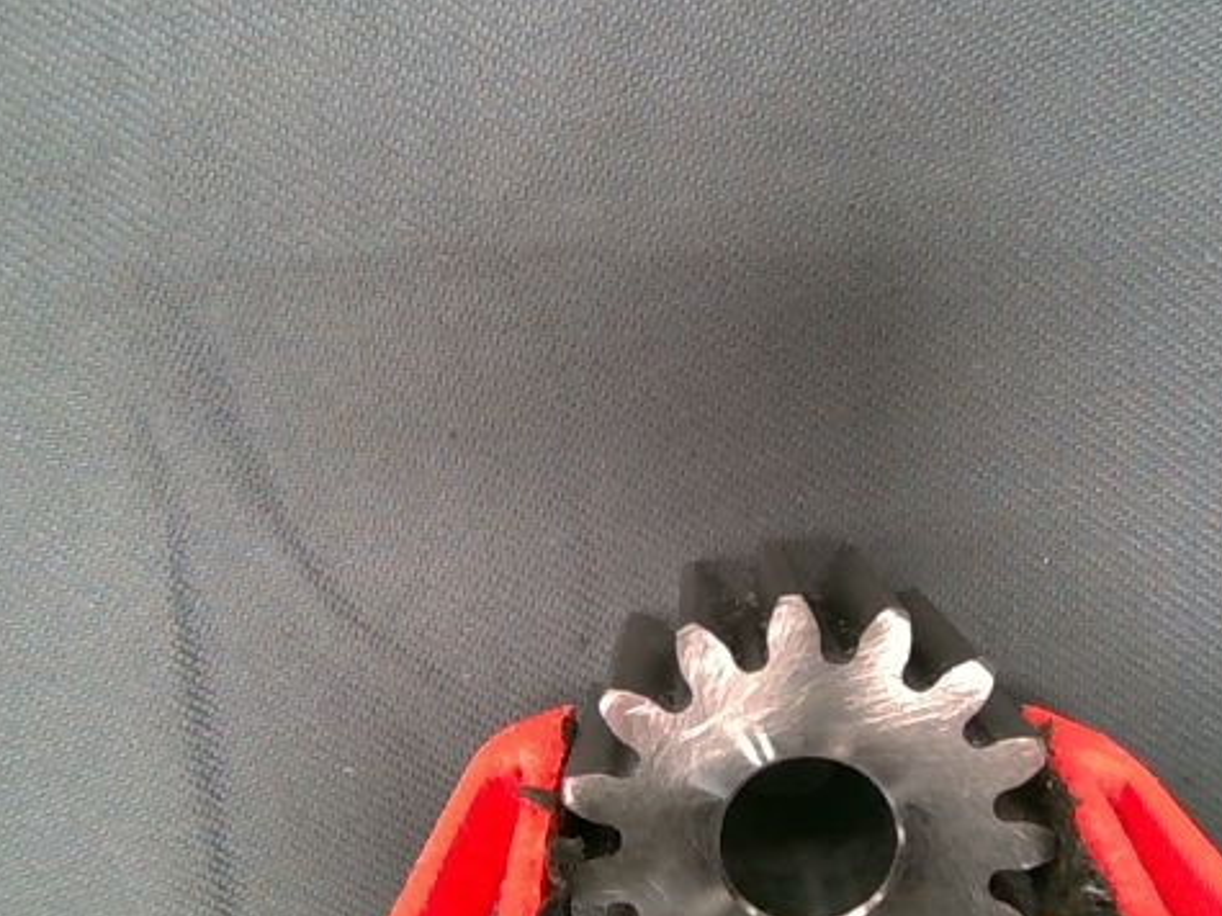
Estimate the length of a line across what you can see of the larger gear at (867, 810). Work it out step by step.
Actual span ≈ 3.7 cm
Edges: (600, 902), (1043, 750)
Apparent span = √((1043 - 600)² + (902 - 750)²) = 468 px
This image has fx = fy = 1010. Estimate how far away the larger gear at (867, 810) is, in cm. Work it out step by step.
Distance from the camera = focal length × actual span / apparent span = 1010 × 3.7 / 468 = 8.0 cm
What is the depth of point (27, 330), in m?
0.10
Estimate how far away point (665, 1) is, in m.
0.10
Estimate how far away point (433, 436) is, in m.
0.10
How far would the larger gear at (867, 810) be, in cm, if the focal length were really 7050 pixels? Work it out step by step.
Distance from the camera = focal length × actual span / apparent span = 7050 × 3.7 / 468 = 55.7 cm
